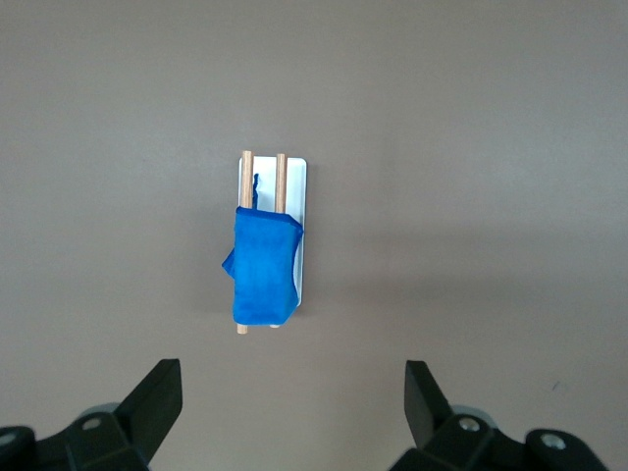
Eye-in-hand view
does the tool need to go right to center on the towel at (x=265, y=267)
Answer:
No.
How far ahead, along the approach direction, is the rods at (x=280, y=182) from the gripper fingers in centimeters? Reply in plain English.
Answer:
Roughly 35.3 centimeters ahead of the tips.
Where is the rods at (x=280, y=182) left-right relative to the gripper fingers, and how far in centimeters? Reply in plain English.
Answer:
About 3.9 centimeters left.
Would the gripper still be short of the towel at (x=265, y=267) after advancing 40 centimeters in the direction it points?
Answer:
No.
